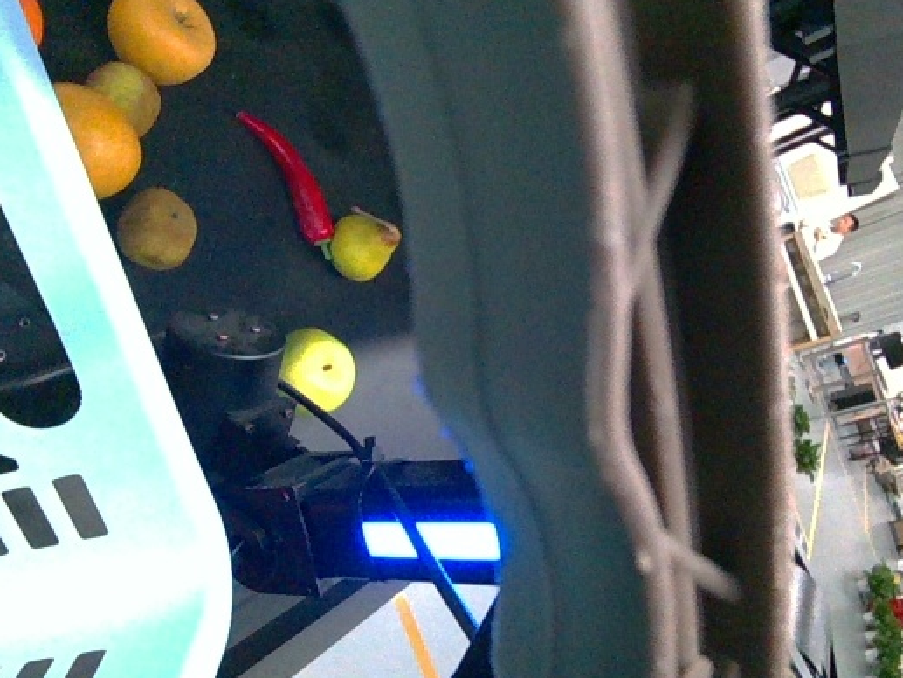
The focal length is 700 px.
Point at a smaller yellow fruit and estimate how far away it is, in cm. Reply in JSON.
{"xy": [158, 228], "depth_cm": 52.0}
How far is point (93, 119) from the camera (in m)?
0.465
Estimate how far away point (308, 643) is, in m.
0.562
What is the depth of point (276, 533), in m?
0.340
